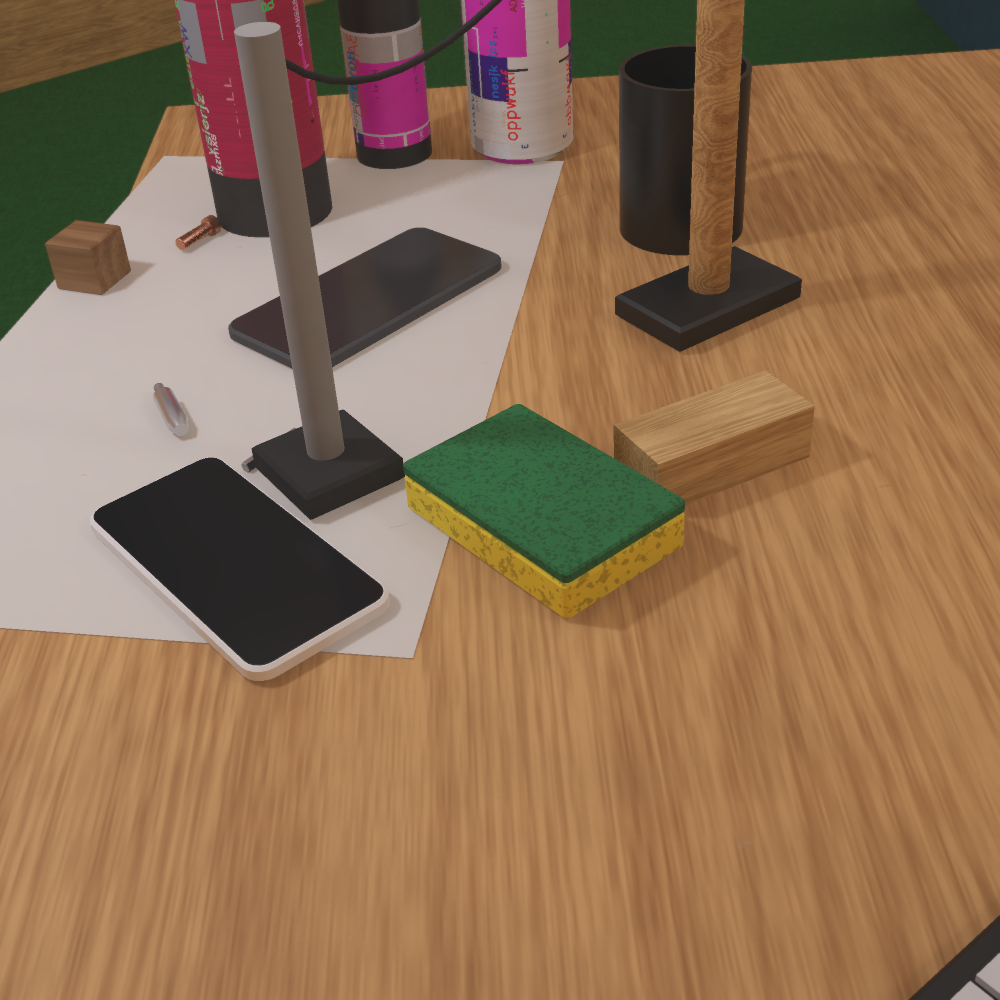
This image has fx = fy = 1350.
Point <244, 7> lies at roughly 77.7 cm from the camera.
Looking through the camera, the bolt at <199, 232> is about 85.5 cm away.
The distance from the camera to the mug at <666, 148> is 77.4 cm.
The photo places point <630, 8> at a depth of 350.5 cm.
Seen from the camera, the phone at <239, 567> lies at a depth of 58.4 cm.
Measured from the camera, point <905, 39> is 320.4 cm away.
The Euclidean distance from point <558, 557> to the bolt at <199, 232> measures 42.0 cm.
